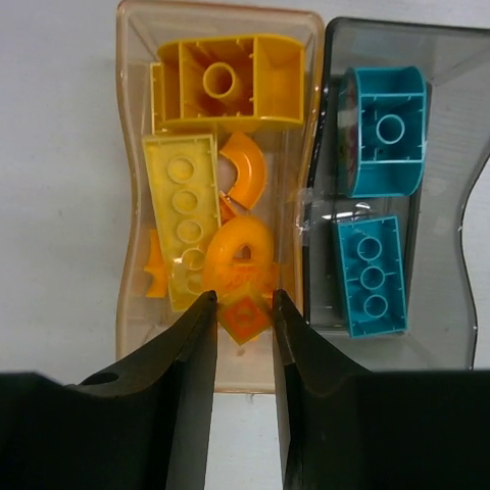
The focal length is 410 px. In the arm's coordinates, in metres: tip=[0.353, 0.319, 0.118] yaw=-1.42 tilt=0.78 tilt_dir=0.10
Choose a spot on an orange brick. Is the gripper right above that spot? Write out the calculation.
Orange brick: at (245, 320)
Spot straight below the gripper: (246, 300)
Error right in the image ≈ -0.001 m
Error up in the image ≈ -0.007 m
Image right, in the arm's axes = (cos(yaw), sin(yaw)) = (cos(-1.42), sin(-1.42)) = (0.150, -0.989)
Image up, in the arm's axes = (-sin(yaw), cos(yaw)) = (0.989, 0.150)
Move = error right × image right + error up × image up = -0.001 × (0.150, -0.989) + (-0.007) × (0.989, 0.150) = (-0.007, 0.000) m
Goal = tip + move = (0.353, 0.319) + (-0.007, 0.000) = (0.346, 0.319) m
Distance to move = √((-0.007)² + 0.000²) = 0.007 m
Lined up (within 0.02 m)? 0.007 < 0.02, so yes
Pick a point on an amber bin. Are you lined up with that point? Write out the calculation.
Amber bin: at (127, 153)
Spot straight below the gripper: (246, 300)
Error right in the image ≈ -0.058 m
Error up in the image ≈ 0.062 m
Image right, in the arm's axes = (cos(yaw), sin(yaw)) = (cos(-1.42), sin(-1.42)) = (0.150, -0.989)
Image up, in the arm's axes = (-sin(yaw), cos(yaw)) = (0.989, 0.150)
Move = error right × image right + error up × image up = -0.058 × (0.150, -0.989) + 0.062 × (0.989, 0.150) = (0.053, 0.067) m
Goal = tip + move = (0.353, 0.319) + (0.053, 0.067) = (0.406, 0.386) m
Distance to move = √(0.053² + 0.067²) = 0.085 m
Lined up (within 0.02 m)? 0.085 ≥ 0.02, so no
